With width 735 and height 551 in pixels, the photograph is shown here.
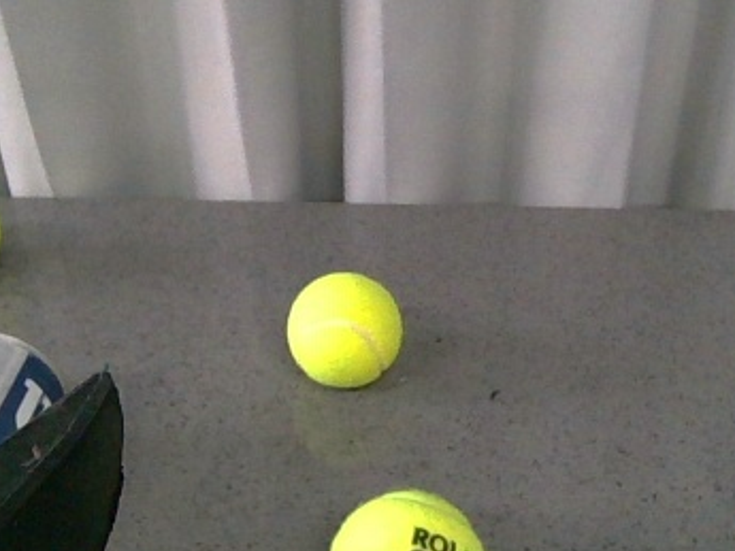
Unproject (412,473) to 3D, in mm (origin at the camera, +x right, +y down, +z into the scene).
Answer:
(24, 105, 461)

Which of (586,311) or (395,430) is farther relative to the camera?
(586,311)

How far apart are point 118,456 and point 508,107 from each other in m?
0.625

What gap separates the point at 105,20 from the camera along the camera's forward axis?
65.4 centimetres

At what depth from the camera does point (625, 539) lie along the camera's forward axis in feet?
1.395

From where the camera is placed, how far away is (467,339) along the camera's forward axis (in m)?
0.558

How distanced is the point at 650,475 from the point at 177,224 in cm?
40.7

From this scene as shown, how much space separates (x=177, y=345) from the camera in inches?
21.70

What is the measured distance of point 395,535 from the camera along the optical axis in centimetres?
35.1

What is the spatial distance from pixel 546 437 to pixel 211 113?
366mm

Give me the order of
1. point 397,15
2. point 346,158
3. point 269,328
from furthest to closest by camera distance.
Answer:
point 346,158
point 397,15
point 269,328

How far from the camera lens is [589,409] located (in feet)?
1.646

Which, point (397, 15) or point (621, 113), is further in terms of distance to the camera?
point (621, 113)

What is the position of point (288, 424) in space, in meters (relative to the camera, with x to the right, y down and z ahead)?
(-0.044, 0.084, 0.491)

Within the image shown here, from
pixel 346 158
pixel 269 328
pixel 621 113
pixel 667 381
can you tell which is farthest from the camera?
pixel 346 158

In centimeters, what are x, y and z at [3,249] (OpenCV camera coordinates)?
(-27.5, -2.0, 64.8)

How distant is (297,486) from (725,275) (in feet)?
1.194

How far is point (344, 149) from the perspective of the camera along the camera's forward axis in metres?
0.697

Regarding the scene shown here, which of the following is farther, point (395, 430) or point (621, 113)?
point (621, 113)

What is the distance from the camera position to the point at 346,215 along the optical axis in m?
0.696

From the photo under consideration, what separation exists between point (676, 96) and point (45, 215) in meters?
0.523

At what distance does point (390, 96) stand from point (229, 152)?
14.1 centimetres

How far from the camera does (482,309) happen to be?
58.5cm
